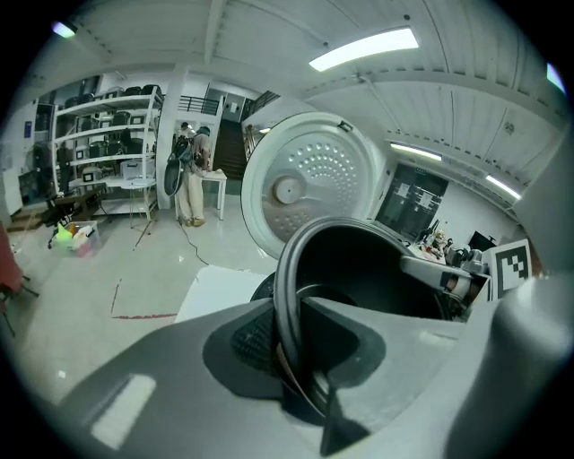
Q1. am i right that the person at 194,175 is further from camera than the point at 260,246
Yes or no?
A1. yes

Q2. Please report the distance between the lens and the point at 309,218. In centimeters, please.
A2. 23.7 cm

Q3. Can you tell if the point at 199,196 is more than 400 cm away from the camera? Yes or no?
A3. no

Q4. Depth reading at the point at 233,209? In centimeters, please.
A4. 279.1 cm

Q5. Along the viewing direction, how far away is the point at 306,203? In centimeters, please.
A5. 22.1 cm

